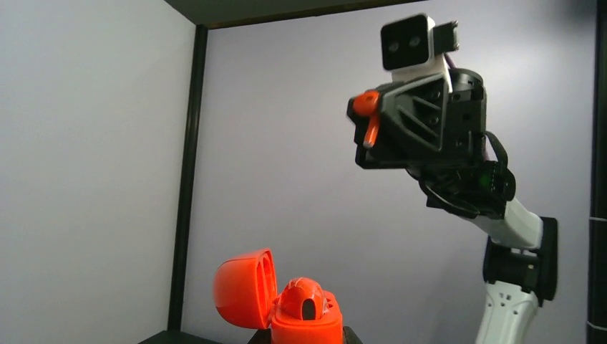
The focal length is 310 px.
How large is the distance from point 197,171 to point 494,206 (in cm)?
85.3

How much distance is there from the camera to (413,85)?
0.205m

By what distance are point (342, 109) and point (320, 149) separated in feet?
0.398

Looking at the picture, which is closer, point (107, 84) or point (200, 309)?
point (107, 84)

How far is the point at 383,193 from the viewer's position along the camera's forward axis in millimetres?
776

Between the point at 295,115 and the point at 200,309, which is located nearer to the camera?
the point at 295,115

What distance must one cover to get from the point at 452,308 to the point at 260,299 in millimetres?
756

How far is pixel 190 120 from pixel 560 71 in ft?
3.166

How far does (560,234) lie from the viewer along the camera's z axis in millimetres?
640

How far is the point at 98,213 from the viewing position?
72.2 centimetres

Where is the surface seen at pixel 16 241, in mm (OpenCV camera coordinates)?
(-541, 125, 575)

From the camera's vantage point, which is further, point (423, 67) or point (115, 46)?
point (115, 46)

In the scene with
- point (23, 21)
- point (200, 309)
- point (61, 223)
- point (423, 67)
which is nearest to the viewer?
point (423, 67)

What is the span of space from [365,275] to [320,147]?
34.8 cm

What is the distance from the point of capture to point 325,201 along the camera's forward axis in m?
0.828

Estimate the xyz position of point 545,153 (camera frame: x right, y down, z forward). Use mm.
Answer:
(511, -45, 659)

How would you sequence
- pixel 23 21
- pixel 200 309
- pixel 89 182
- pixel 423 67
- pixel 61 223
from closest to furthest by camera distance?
pixel 423 67, pixel 23 21, pixel 61 223, pixel 89 182, pixel 200 309

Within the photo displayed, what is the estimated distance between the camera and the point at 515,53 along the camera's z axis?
2.270 feet

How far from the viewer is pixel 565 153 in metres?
0.646

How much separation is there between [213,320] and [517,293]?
0.801 meters

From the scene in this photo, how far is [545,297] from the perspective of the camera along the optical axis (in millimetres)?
445

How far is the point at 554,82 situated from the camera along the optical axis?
2.172ft

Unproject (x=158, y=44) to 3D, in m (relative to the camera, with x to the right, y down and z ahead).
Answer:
(-0.408, -0.358, 0.853)
